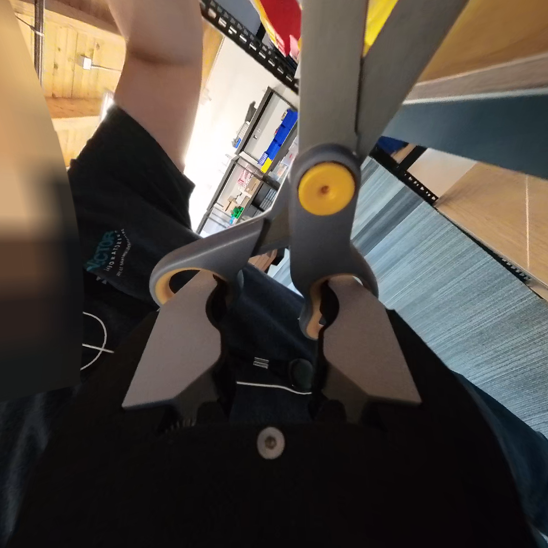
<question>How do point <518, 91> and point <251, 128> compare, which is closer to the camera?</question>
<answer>Pretty sure it's point <518, 91>.</answer>
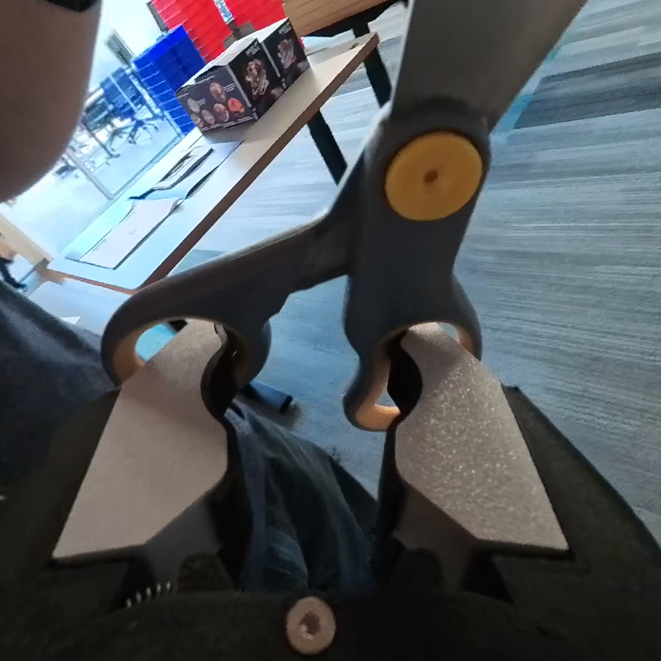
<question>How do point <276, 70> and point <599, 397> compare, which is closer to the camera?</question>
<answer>Pretty sure it's point <599, 397>.</answer>
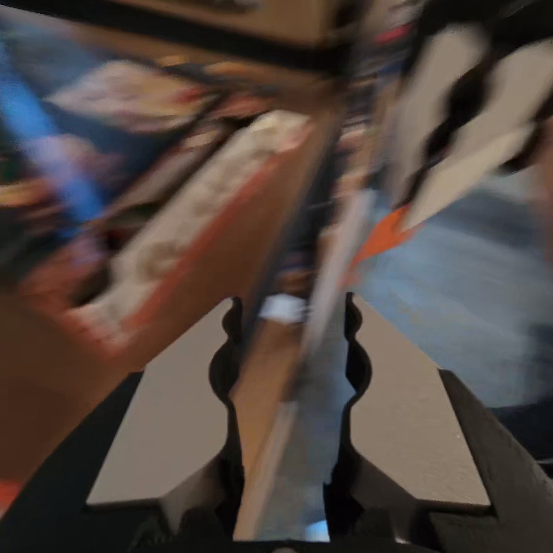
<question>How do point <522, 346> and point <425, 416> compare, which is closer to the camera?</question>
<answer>Pretty sure it's point <425, 416>.</answer>
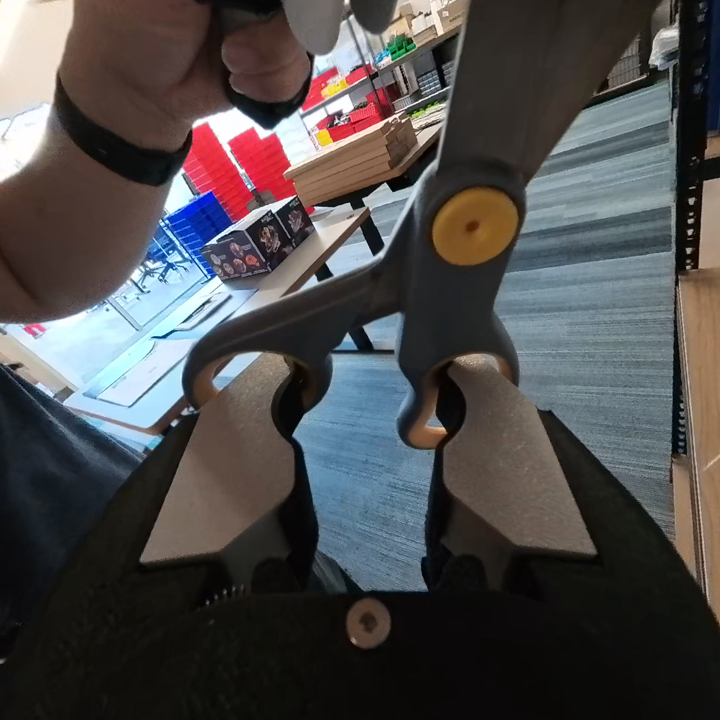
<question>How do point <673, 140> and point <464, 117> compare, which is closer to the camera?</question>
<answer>Pretty sure it's point <464, 117>.</answer>
